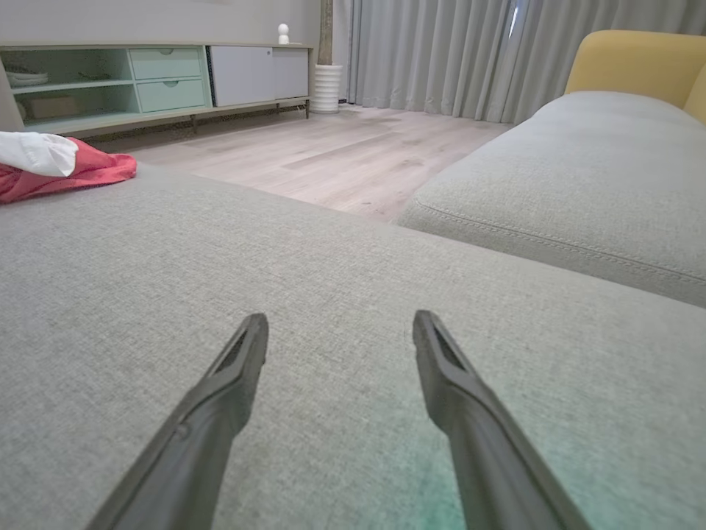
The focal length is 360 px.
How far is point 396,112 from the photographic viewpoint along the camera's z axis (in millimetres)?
3480

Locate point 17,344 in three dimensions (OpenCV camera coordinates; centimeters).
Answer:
(-13.2, 3.1, 13.0)

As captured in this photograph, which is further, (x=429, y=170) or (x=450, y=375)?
(x=429, y=170)

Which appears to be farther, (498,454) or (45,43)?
(45,43)

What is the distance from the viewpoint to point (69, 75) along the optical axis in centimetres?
177.1

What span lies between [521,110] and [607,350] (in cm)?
350.2

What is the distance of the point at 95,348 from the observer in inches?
5.14

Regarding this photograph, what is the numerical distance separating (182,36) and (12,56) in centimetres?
96.9

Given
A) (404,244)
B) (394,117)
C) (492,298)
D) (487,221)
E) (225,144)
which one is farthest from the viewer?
(394,117)

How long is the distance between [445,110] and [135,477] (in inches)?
148.81

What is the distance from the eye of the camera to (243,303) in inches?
6.32

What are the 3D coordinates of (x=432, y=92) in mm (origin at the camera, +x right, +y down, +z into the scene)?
(713, -1564, 3448)

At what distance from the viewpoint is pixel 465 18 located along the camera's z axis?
311.5 centimetres

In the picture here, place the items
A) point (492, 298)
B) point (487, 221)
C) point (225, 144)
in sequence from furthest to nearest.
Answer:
point (225, 144) > point (487, 221) > point (492, 298)

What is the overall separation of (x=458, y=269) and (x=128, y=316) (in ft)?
0.56

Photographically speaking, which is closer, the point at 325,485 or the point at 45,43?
the point at 325,485

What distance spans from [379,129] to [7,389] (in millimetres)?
2812

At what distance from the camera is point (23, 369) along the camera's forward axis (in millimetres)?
120

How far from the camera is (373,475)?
0.313 ft

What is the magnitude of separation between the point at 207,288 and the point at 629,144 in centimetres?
72.8

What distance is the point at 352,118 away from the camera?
10.108 ft

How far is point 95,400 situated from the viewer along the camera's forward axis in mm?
110

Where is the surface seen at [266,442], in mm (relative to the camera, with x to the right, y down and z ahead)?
(-25, 52, 101)
